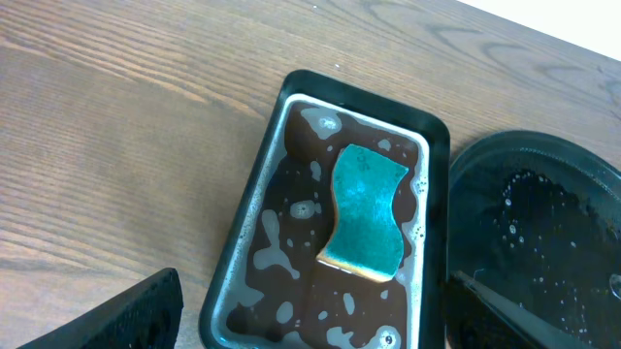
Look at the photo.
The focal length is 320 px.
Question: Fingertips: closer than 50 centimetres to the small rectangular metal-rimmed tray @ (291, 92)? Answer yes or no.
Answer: yes

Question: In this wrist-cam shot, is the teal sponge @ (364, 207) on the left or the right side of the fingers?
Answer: right

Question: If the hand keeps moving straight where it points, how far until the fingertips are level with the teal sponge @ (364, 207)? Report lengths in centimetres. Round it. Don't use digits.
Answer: seventeen centimetres

